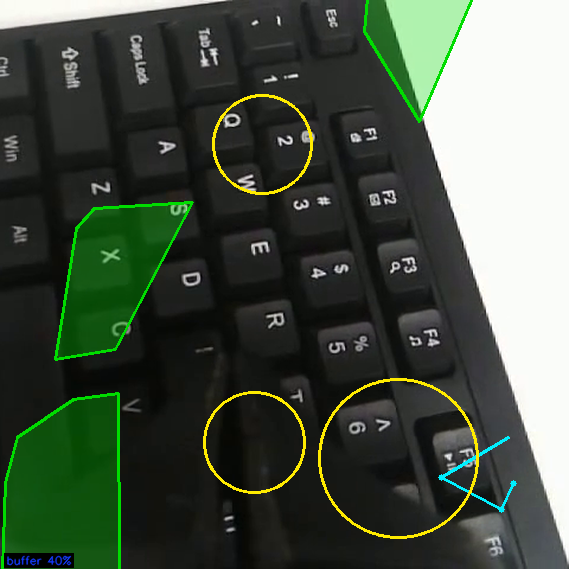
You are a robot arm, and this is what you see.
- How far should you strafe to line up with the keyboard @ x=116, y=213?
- Estimate: 28 mm to the left.
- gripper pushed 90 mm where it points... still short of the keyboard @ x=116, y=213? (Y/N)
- N
